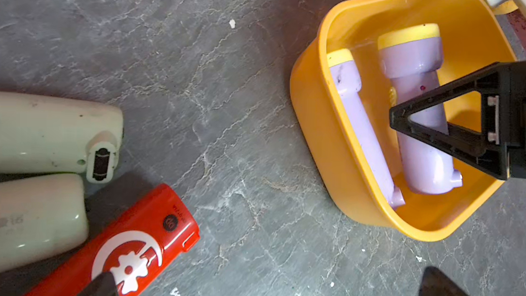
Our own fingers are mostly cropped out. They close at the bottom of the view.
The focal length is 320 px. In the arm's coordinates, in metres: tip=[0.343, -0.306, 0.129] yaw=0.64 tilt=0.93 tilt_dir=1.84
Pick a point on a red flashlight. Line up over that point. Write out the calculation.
Red flashlight: at (138, 255)
Going straight down, the gripper lands at: (184, 262)
Gap right in the picture: about -0.030 m
Gap up in the picture: about 0.005 m
Picture right, in the arm's axes = (cos(yaw), sin(yaw)) = (cos(0.64), sin(0.64)) = (0.802, 0.597)
Picture up, in the arm's axes = (-sin(yaw), cos(yaw)) = (-0.597, 0.802)
Move = gap right * picture right + gap up * picture up = -0.030 * (0.802, 0.597) + 0.005 * (-0.597, 0.802) = (-0.027, -0.014) m
New position = tip + move = (0.343, -0.306) + (-0.027, -0.014) = (0.316, -0.320) m
Length of the move = sqrt((-0.027)^2 + (-0.014)^2) = 0.030 m
Lined up before moving (within 0.02 m)? 0.030 >= 0.02, so no
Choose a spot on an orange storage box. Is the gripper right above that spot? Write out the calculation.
Orange storage box: at (329, 143)
Going straight down, the gripper lands at: (184, 262)
Gap right in the picture: about 0.085 m
Gap up in the picture: about 0.070 m
Picture right, in the arm's axes = (cos(yaw), sin(yaw)) = (cos(0.64), sin(0.64)) = (0.802, 0.597)
Picture up, in the arm's axes = (-sin(yaw), cos(yaw)) = (-0.597, 0.802)
Move = gap right * picture right + gap up * picture up = 0.085 * (0.802, 0.597) + 0.070 * (-0.597, 0.802) = (0.026, 0.107) m
New position = tip + move = (0.343, -0.306) + (0.026, 0.107) = (0.369, -0.199) m
Length of the move = sqrt(0.026^2 + 0.107^2) = 0.110 m
Lined up (within 0.02 m)? 0.110 >= 0.02, so no
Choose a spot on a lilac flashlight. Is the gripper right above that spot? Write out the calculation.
Lilac flashlight: at (426, 161)
Going straight down, the gripper lands at: (184, 262)
Gap right in the picture: about 0.166 m
Gap up in the picture: about 0.064 m
Picture right, in the arm's axes = (cos(yaw), sin(yaw)) = (cos(0.64), sin(0.64)) = (0.802, 0.597)
Picture up, in the arm's axes = (-sin(yaw), cos(yaw)) = (-0.597, 0.802)
Move = gap right * picture right + gap up * picture up = 0.166 * (0.802, 0.597) + 0.064 * (-0.597, 0.802) = (0.095, 0.150) m
New position = tip + move = (0.343, -0.306) + (0.095, 0.150) = (0.438, -0.156) m
Length of the move = sqrt(0.095^2 + 0.150^2) = 0.178 m
Lined up (within 0.02 m)? 0.178 >= 0.02, so no
